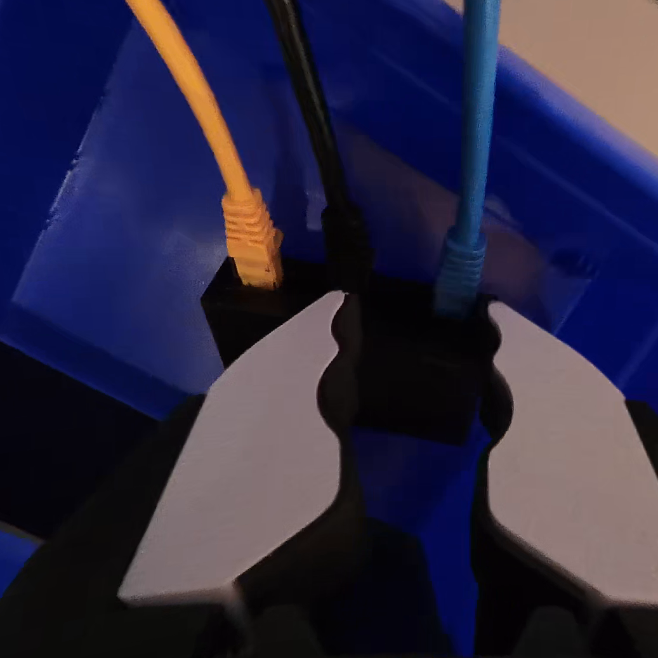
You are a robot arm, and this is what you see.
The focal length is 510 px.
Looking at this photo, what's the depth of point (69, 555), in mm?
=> 71 millimeters.
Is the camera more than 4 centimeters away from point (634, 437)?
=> Yes.
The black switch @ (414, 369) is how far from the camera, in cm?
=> 14.7 centimeters.
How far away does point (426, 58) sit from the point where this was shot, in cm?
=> 10.5 centimeters.
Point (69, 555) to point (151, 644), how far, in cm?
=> 1.8 centimeters.
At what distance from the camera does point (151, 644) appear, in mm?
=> 60 millimeters.
